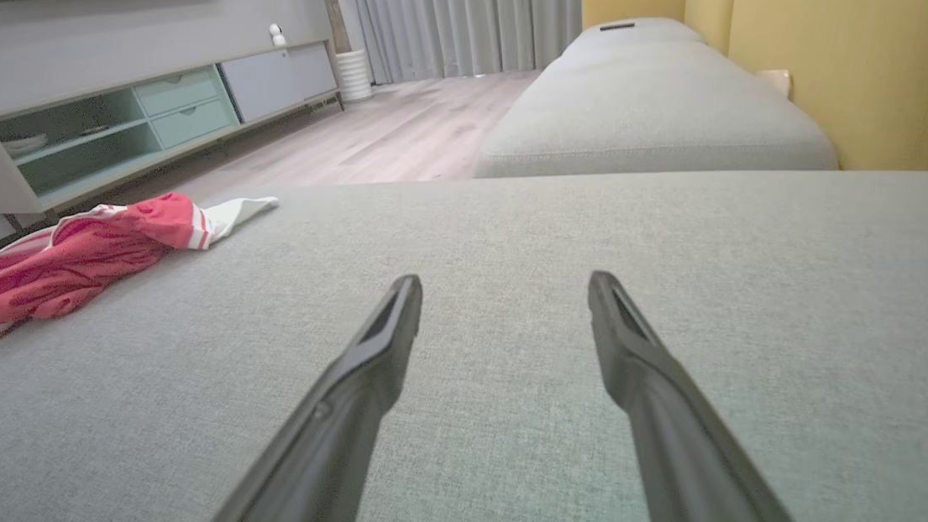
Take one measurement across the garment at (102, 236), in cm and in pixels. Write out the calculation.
Physical span ≈ 6.4 cm
Endpoints: (91, 210), (121, 278)
Apparent span = √((121 - 91)² + (278 - 210)²) = 74 px
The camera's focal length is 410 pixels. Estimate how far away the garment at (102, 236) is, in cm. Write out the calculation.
Distance = focal length × physical span / apparent span = 410 × 6.4 / 74 = 35.5 cm
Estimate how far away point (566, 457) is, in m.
0.175
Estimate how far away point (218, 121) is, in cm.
213.3
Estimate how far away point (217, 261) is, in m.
0.371
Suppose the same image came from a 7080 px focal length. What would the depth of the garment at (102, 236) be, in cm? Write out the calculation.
Distance = focal length × physical span / apparent span = 7080 × 6.4 / 74 = 612.3 cm
